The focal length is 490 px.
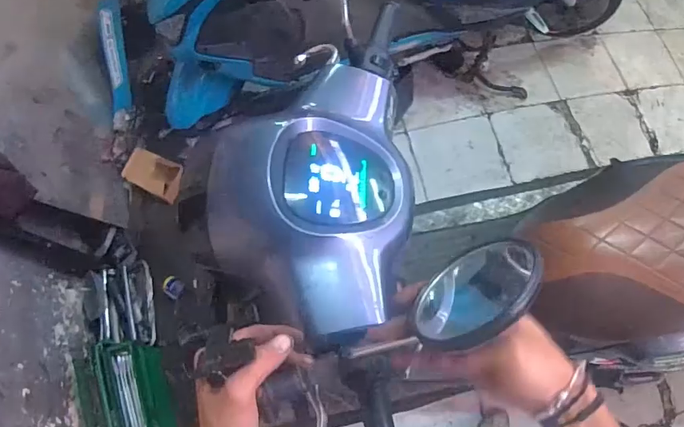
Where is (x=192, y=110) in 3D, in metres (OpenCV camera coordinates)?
(-0.502, -0.357, 1.581)

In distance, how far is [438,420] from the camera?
136.6 centimetres

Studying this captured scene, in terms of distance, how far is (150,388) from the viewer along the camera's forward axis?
1.402m

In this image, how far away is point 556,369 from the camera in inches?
13.82

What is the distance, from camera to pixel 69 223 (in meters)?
1.646

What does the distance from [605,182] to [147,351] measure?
4.447 ft

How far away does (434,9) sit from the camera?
132.8 centimetres

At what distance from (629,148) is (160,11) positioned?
1598 millimetres

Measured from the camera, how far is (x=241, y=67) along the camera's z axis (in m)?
1.399

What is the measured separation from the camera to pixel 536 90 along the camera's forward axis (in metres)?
1.702

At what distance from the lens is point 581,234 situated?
773mm

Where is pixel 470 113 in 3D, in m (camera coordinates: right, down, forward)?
(0.452, -0.375, 1.717)

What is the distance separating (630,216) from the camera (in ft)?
2.443

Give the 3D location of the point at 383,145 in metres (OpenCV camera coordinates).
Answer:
(0.048, -0.081, 0.579)
